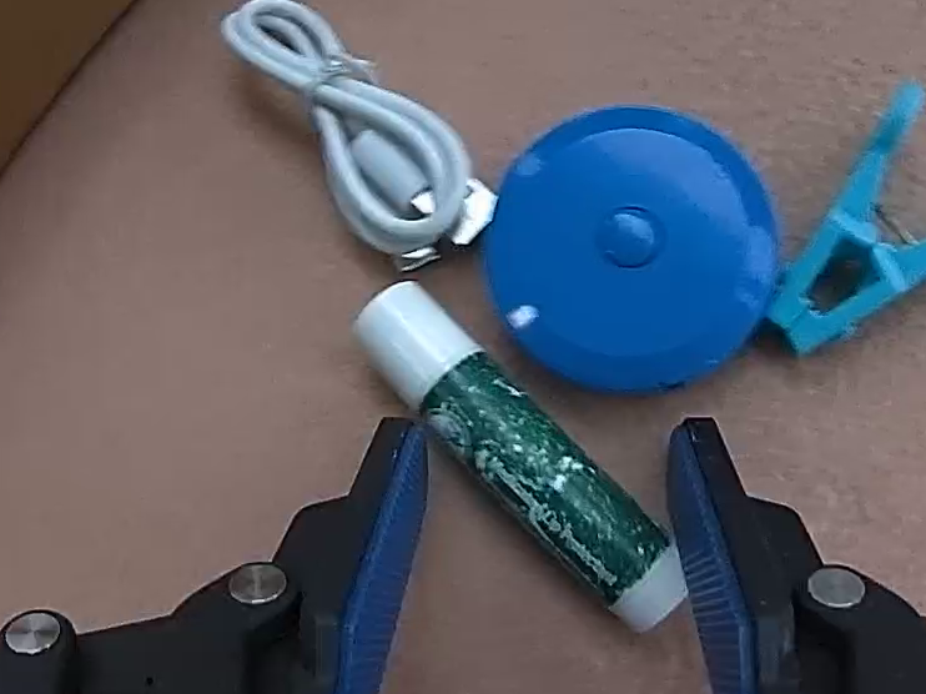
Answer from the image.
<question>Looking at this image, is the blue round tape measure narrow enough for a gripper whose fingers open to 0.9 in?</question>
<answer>No</answer>
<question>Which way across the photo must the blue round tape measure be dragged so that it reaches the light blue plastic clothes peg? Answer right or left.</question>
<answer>right</answer>
